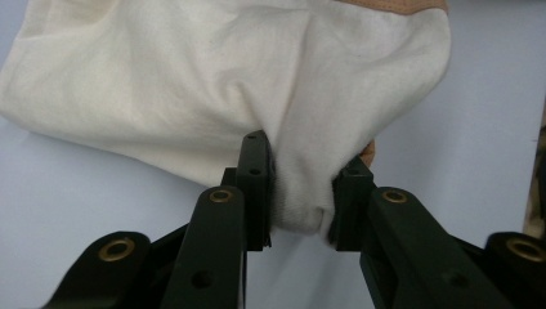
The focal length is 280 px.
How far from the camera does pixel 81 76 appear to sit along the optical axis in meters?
0.12

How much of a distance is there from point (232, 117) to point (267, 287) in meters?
0.08

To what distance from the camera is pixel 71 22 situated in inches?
5.76

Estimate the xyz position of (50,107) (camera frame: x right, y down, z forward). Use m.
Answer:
(-0.098, -0.021, 0.122)

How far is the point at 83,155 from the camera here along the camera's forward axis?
0.15 metres

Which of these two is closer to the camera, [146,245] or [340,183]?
[146,245]

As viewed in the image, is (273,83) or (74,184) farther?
(74,184)

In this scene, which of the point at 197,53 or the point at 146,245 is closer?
the point at 146,245

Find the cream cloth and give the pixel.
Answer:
(193, 83)

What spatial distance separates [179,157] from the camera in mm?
123

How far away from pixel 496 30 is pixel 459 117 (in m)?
0.08

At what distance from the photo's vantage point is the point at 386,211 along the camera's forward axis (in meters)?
0.07

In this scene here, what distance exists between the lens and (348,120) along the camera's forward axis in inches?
3.51

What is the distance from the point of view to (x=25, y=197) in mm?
146

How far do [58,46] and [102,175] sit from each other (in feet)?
0.22

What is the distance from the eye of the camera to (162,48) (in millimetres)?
108

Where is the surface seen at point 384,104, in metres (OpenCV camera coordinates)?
(0.037, -0.016, 0.092)
